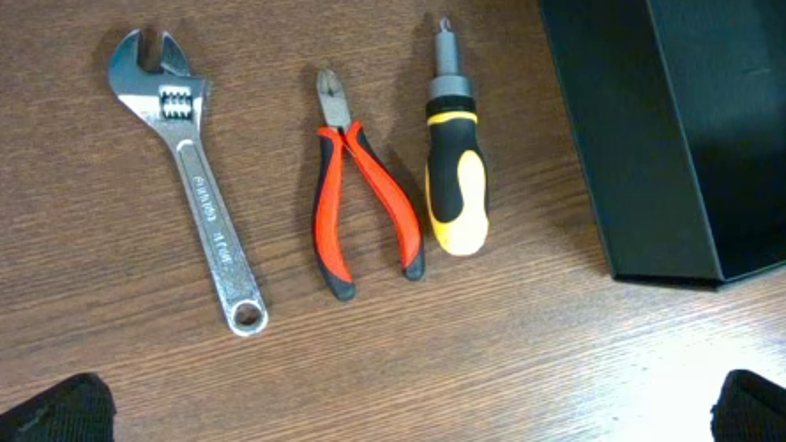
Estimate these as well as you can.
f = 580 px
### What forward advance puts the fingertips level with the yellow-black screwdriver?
176 millimeters more.

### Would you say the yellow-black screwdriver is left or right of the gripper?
Right, as far as I can tell.

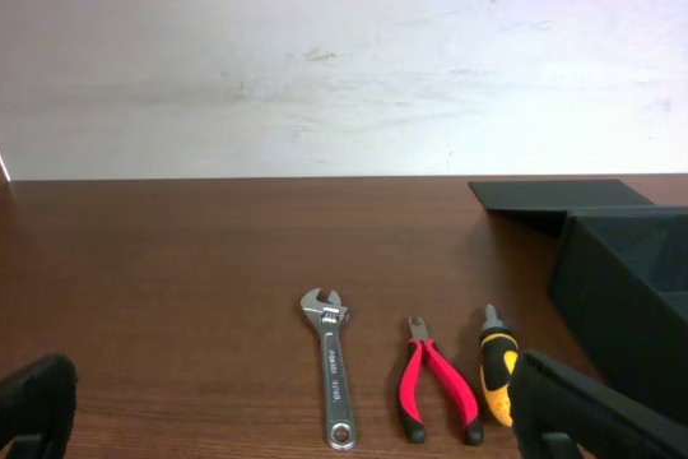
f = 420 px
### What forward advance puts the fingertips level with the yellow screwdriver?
155 millimeters more.

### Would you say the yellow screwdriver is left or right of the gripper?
Right, as far as I can tell.

